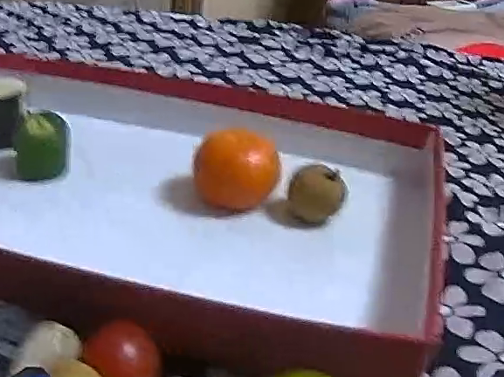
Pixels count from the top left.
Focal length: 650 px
What's the small brownish fruit located at (315, 195)'s width?
Options: 1.6 centimetres | 2.7 centimetres
2.7 centimetres
Depth to the small orange located at (238, 164), please.
Options: 58.4 centimetres | 15.8 centimetres | 30.4 centimetres
30.4 centimetres
How wide is the small orange located at (238, 164) from the gripper's point of view?
Options: 4.1 centimetres | 8.3 centimetres
4.1 centimetres
Compute the norm of the vector from the small brownish fruit located at (315, 195) to the red tomato located at (126, 357).
Options: 7.3 centimetres | 24.8 centimetres | 13.4 centimetres
13.4 centimetres
What is the depth value of the red-rimmed white tray?
Options: 57.7 centimetres | 28.7 centimetres
28.7 centimetres
